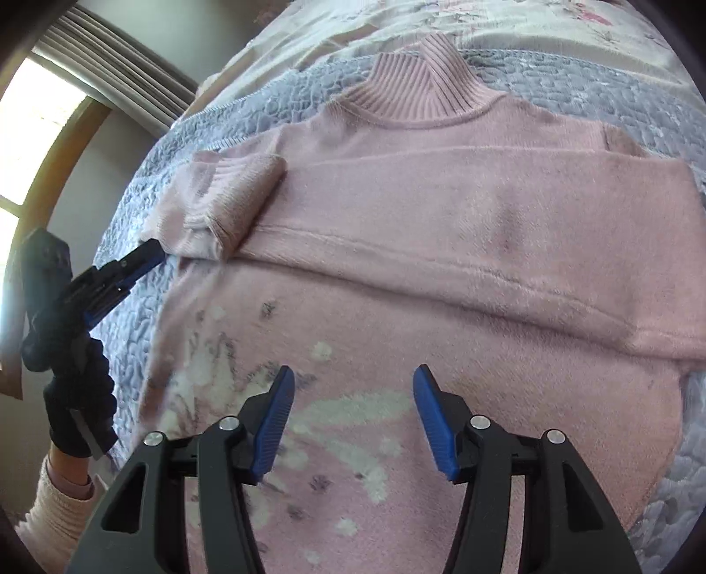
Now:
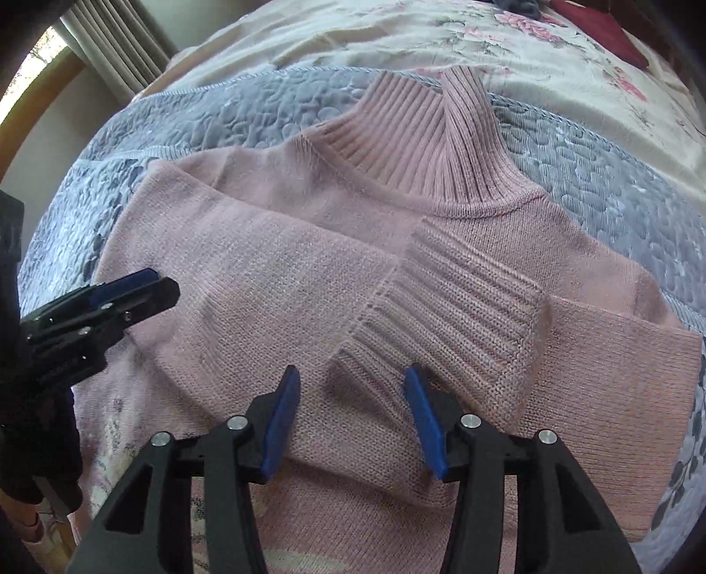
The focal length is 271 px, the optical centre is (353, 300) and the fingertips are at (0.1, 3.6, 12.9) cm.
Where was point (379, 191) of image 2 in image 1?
[393, 123]
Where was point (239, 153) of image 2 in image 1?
[288, 127]
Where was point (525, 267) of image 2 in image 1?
[505, 139]
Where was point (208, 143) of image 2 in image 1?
[261, 129]
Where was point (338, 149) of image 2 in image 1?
[359, 104]
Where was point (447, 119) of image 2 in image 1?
[430, 70]
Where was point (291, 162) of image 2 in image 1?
[328, 120]
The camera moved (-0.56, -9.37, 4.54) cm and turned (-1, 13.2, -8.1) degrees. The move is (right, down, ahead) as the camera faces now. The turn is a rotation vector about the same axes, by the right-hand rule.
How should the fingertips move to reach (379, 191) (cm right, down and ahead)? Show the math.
In image 1: (393, 123)
Lens distortion: too large to triangulate
Depth ~ 17.0 cm
Right of the camera ~ 1.7 cm
Down from the camera ~ -7.3 cm
From the fingertips = (right, down, depth) - fingertips = (1.7, -7.3, 17.0) - (0.1, 3.6, 12.9) = (1.6, -10.9, 4.1) cm
If I closed now, would that point be between the fingertips? no
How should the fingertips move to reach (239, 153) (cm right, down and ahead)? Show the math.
In image 1: (288, 127)
Lens distortion: too large to triangulate
Depth ~ 19.7 cm
Right of the camera ~ -10.0 cm
Down from the camera ~ -12.9 cm
From the fingertips = (right, down, depth) - fingertips = (-10.0, -12.9, 19.7) - (0.1, 3.6, 12.9) = (-10.1, -16.5, 6.8) cm
If I closed now, would that point be between the fingertips? no
